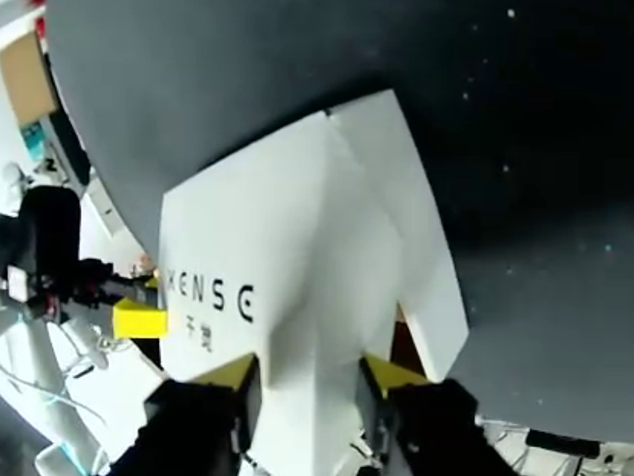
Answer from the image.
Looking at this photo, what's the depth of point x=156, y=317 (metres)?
It's roughly 0.22 metres from the lens.

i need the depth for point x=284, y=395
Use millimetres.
Around 113 millimetres.

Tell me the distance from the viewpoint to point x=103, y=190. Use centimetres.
The depth is 228 centimetres.

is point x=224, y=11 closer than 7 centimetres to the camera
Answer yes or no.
no

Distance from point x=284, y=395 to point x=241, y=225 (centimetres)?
Just about 7 centimetres.

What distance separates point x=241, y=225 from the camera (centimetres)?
It's 14 centimetres away.

